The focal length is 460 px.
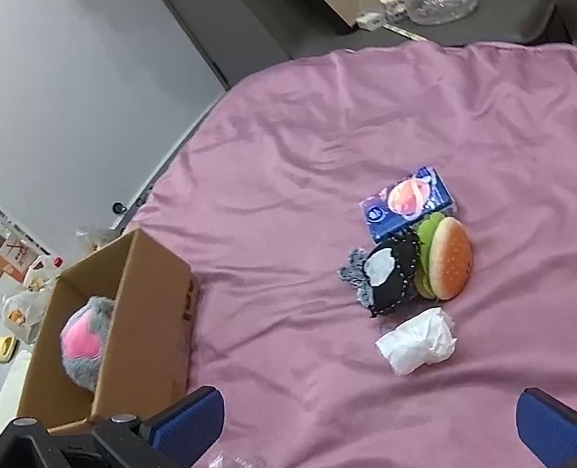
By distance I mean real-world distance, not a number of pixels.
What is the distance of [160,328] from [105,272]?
125 mm

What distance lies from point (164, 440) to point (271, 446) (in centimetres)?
24.0

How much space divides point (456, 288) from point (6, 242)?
2.009 meters

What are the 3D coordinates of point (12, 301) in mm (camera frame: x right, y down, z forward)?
(-965, 199, 1360)

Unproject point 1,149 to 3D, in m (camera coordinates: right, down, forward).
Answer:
(-0.957, -0.296, 1.276)

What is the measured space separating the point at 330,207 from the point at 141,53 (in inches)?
56.35

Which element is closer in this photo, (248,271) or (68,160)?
(248,271)

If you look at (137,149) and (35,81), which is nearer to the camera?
(35,81)

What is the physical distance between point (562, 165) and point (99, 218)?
5.099 feet

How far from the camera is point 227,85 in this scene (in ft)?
6.049

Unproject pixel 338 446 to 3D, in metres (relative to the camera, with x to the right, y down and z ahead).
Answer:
(0.030, 0.142, 0.282)

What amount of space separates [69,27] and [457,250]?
5.121 feet

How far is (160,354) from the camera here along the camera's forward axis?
38.6 centimetres

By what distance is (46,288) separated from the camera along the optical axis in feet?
4.859

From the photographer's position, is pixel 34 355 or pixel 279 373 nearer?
pixel 279 373

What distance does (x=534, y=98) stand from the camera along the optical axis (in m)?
0.377

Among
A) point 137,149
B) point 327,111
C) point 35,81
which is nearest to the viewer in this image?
point 327,111

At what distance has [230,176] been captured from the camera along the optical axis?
1.921 ft

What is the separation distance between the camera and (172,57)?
1.659 m

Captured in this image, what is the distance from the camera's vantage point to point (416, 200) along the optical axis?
36.2 cm

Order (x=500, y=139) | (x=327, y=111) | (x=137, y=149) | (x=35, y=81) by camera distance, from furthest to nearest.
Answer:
(x=137, y=149)
(x=35, y=81)
(x=327, y=111)
(x=500, y=139)

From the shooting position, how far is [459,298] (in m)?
0.302

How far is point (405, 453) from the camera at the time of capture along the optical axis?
25.6 cm
